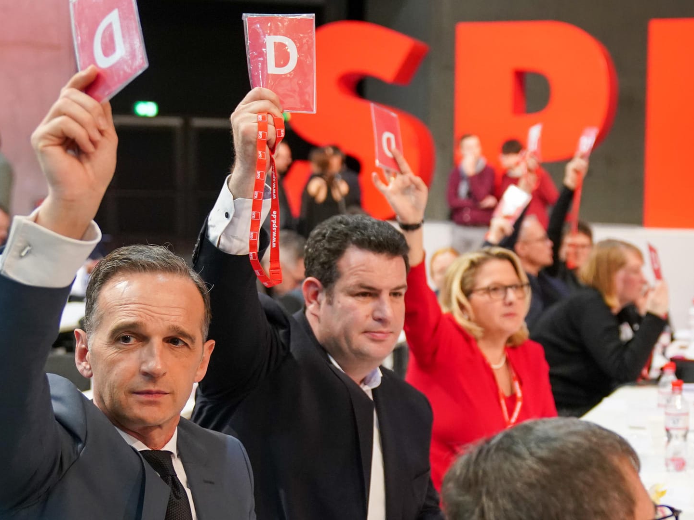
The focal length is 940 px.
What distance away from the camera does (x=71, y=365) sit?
3.42m

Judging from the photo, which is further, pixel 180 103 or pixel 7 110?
pixel 180 103

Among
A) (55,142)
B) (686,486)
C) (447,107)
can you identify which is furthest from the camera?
(447,107)

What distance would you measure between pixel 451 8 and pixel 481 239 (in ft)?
10.3

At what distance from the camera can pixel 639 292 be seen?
14.2ft

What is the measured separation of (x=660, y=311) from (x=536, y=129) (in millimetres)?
1668

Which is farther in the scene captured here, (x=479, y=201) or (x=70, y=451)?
(x=479, y=201)

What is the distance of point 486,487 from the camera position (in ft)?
3.47

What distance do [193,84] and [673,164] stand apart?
7815 millimetres

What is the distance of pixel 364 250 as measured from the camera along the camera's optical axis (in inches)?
79.8

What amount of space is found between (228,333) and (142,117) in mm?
12101

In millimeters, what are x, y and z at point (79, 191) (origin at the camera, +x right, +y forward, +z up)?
(-306, 1092, 78)

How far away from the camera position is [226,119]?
14568 millimetres

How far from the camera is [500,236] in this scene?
429cm

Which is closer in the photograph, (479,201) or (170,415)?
(170,415)

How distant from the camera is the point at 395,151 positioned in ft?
7.88

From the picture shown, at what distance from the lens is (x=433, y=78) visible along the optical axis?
405 inches

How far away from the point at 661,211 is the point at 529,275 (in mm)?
3523

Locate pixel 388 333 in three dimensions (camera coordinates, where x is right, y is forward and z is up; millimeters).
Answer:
(89, 2000, -157)

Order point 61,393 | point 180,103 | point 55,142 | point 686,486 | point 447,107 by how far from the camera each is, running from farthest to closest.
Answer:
point 180,103
point 447,107
point 686,486
point 61,393
point 55,142

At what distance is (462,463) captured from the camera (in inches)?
43.9

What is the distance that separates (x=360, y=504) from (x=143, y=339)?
0.73m

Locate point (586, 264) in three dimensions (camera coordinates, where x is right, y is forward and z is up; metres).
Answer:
(1.07, 4.14, -0.02)
